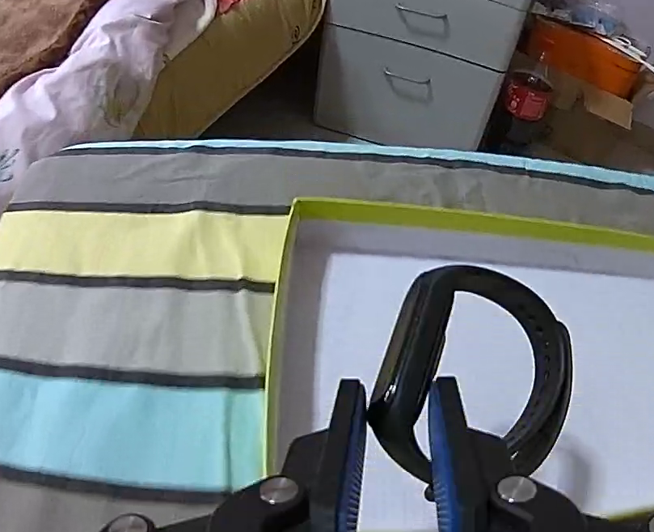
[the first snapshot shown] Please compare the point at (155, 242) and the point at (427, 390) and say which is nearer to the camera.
point at (427, 390)
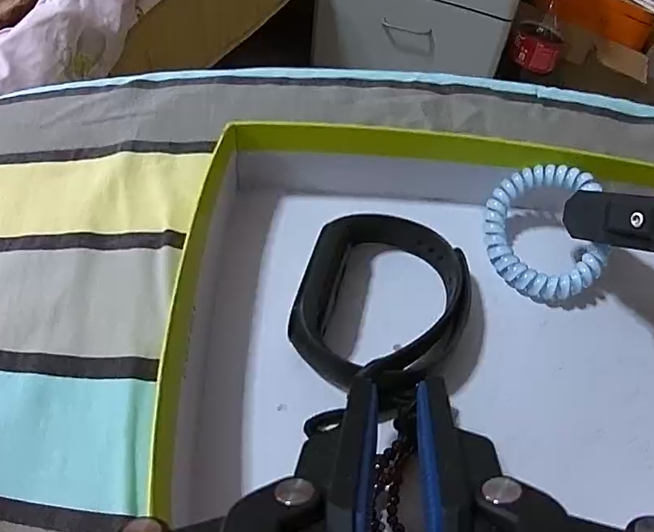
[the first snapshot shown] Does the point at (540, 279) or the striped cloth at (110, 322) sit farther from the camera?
point at (540, 279)
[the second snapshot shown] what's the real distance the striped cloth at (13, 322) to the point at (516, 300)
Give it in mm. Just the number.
188
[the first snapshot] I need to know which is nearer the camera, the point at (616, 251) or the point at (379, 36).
point at (616, 251)
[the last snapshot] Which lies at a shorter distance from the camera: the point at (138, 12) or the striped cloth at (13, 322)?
striped cloth at (13, 322)
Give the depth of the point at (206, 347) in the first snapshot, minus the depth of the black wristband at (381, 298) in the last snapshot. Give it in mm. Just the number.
51
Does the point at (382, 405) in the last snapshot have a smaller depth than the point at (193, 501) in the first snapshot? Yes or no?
yes
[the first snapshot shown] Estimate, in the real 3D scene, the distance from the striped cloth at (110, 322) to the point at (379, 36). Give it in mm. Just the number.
871
